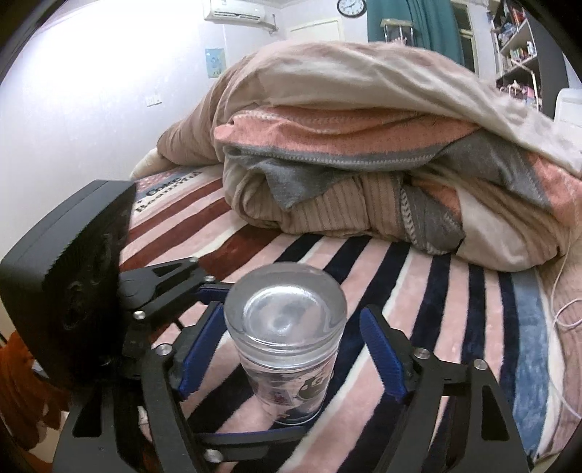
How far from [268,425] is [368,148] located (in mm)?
363

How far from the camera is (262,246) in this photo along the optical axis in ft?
1.181

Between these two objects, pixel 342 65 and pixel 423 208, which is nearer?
pixel 342 65

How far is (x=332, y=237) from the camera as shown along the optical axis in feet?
1.203

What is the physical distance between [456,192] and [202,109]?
0.690 metres

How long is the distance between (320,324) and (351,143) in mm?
298

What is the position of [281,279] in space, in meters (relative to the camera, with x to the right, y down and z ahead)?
(-0.005, 0.016, 0.113)

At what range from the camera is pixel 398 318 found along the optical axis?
0.748 ft

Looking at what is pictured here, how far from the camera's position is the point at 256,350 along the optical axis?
0.293 ft

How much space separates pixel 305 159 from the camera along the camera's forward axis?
0.303 m

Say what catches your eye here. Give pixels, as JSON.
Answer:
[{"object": "white cable", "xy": [553, 293]}]

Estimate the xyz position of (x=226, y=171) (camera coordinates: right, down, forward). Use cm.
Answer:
(-11.5, -13.5, 37.3)

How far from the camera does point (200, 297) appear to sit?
147mm

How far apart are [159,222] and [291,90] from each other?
0.416 meters

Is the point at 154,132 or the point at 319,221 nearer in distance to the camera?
the point at 319,221

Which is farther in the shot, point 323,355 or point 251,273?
point 251,273

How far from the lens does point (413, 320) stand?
22.2 centimetres

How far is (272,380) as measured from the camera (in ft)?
0.316
